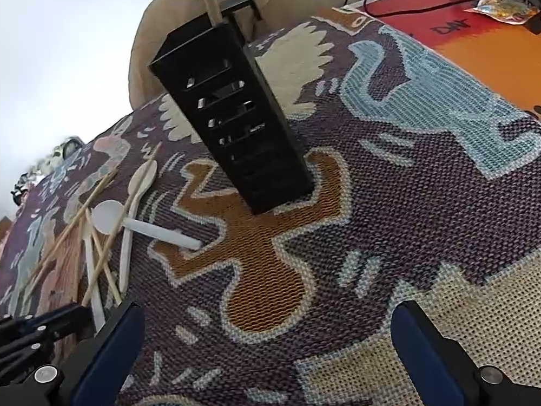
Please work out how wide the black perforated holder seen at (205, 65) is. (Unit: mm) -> Around 47 millimetres.
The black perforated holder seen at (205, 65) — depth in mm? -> Around 154 millimetres.
